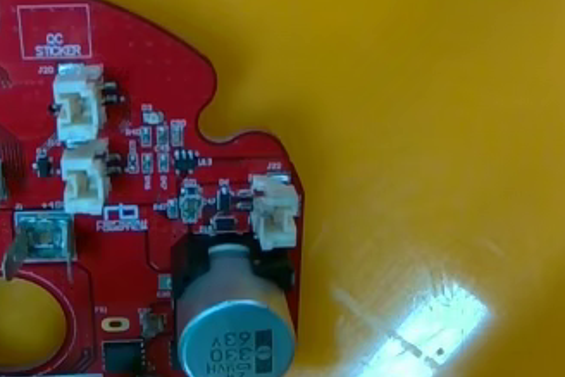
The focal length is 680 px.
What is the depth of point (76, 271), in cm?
10.3
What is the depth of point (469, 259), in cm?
11.5
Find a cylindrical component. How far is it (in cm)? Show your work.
Pixel: (228, 331)
Edges: (176, 323), (290, 317)
Apparent size = √((290 - 176)² + (323 - 317)²) = 114 px
Real size ≈ 1.5 cm
Distance from the camera = focal length · real size / apparent size = 680 · 1.5 / 114 = 8.9 cm
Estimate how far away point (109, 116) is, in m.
0.10
